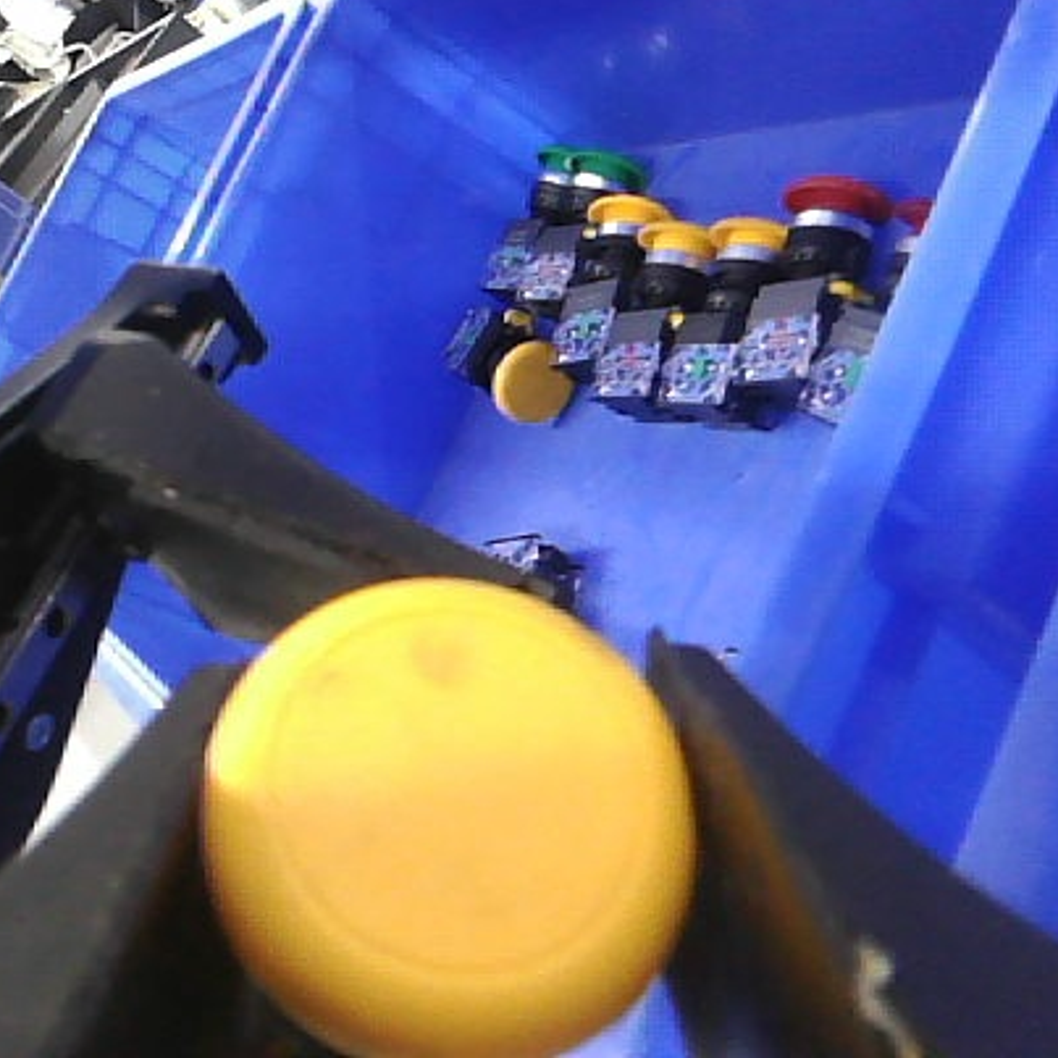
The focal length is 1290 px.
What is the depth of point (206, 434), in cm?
16.9
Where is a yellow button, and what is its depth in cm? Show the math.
Position in the image: (452, 833)
Edges: (206, 819), (691, 819)
Apparent size = 691 - 206 = 485 px
Physical size ≈ 3.5 cm
Distance = focal length × physical size / apparent size = 1290 × 3.5 / 485 = 9.3 cm
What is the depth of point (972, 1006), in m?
0.063
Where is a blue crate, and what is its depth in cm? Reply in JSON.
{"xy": [943, 649], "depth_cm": 21.8}
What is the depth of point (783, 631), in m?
0.208
